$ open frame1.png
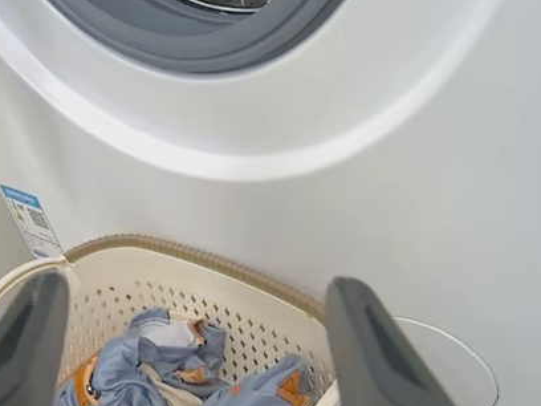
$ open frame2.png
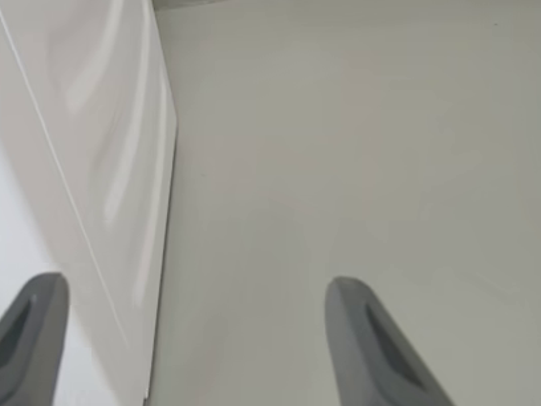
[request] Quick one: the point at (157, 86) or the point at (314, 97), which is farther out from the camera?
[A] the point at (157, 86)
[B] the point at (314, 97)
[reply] B
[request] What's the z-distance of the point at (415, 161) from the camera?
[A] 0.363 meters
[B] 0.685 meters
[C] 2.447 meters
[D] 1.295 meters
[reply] B
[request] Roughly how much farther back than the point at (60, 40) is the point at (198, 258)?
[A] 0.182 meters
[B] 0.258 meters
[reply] B
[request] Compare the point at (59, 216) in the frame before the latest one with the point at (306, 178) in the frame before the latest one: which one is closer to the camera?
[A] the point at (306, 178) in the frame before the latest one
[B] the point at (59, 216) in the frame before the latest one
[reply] A
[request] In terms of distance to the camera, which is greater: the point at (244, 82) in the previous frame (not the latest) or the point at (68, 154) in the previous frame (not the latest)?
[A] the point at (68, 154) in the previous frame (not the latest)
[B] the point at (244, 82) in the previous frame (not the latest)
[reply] A
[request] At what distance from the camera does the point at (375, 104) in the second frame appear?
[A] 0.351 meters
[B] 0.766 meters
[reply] B
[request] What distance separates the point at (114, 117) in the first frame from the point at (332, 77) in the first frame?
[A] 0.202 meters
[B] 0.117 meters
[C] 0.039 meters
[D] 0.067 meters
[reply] A
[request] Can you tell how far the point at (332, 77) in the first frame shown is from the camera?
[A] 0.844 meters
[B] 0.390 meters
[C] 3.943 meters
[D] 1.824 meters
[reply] B
